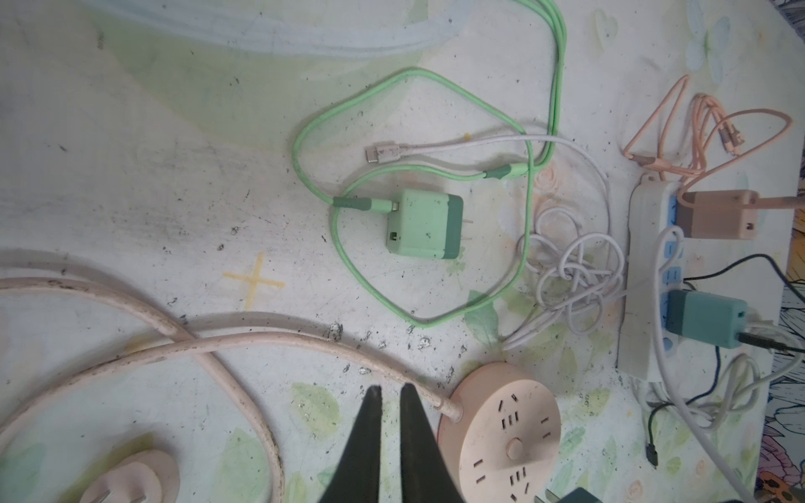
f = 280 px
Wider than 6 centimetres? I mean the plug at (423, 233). No.
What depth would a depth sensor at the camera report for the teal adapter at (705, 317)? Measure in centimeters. 25.8 centimetres.
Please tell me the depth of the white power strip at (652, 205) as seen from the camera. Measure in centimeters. 28.1 centimetres.
